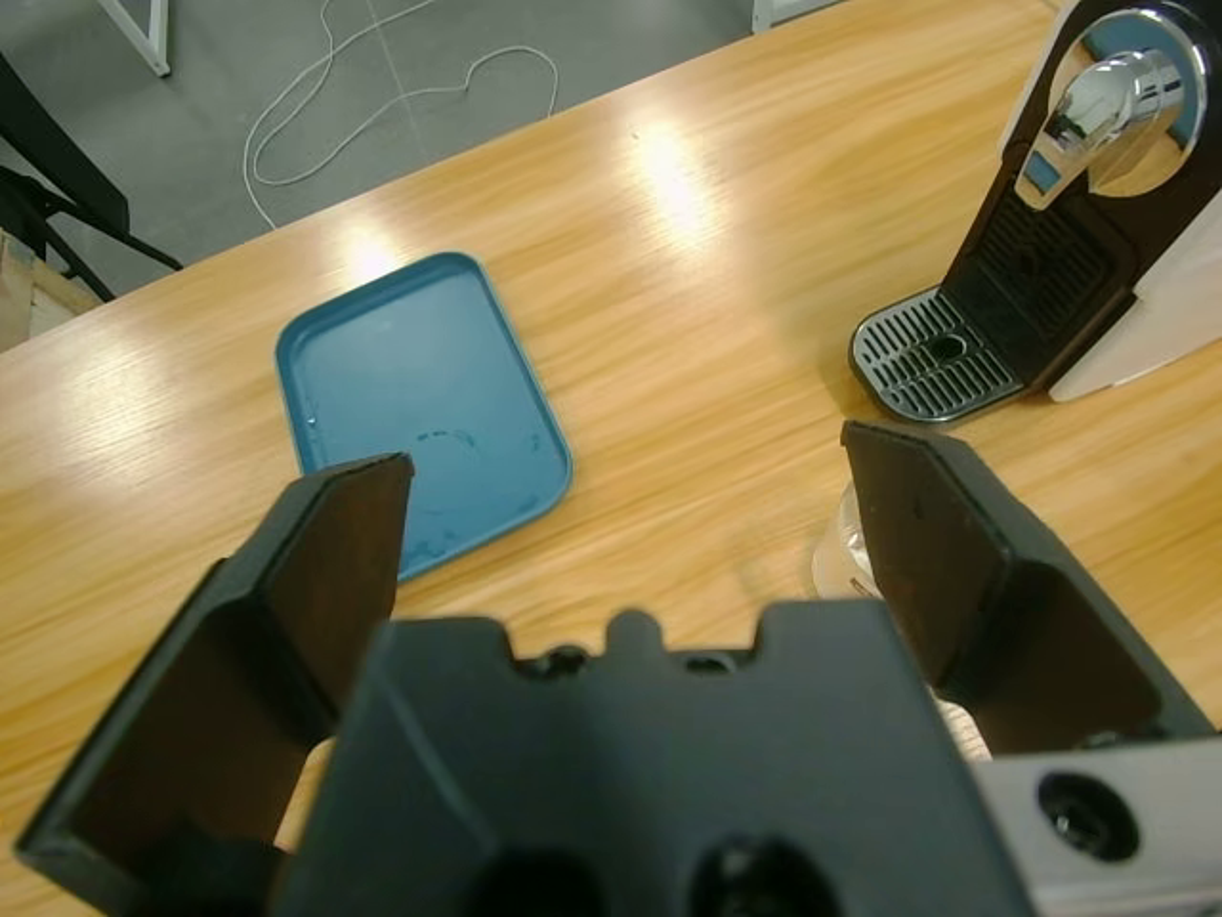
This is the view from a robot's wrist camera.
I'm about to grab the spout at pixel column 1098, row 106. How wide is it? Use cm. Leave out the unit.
3.5
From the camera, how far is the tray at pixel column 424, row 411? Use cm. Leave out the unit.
40.1
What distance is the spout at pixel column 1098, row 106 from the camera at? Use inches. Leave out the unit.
7.8
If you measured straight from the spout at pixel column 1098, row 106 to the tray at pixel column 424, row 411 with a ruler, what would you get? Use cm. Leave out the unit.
38.2
